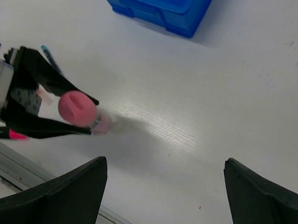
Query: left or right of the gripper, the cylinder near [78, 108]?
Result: Left.
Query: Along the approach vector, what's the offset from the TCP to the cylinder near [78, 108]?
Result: 130 mm.
